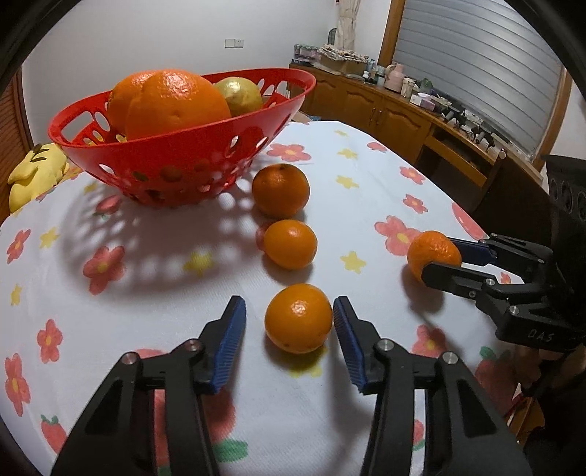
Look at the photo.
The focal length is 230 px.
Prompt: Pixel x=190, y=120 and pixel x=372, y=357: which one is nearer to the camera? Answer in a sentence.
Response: It's pixel x=372, y=357.

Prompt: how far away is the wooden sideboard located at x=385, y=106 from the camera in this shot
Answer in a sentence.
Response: Its depth is about 1160mm.

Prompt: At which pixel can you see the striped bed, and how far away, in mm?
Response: I can't see the striped bed here.

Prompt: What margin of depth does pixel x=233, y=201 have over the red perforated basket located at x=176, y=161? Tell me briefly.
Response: by 86mm

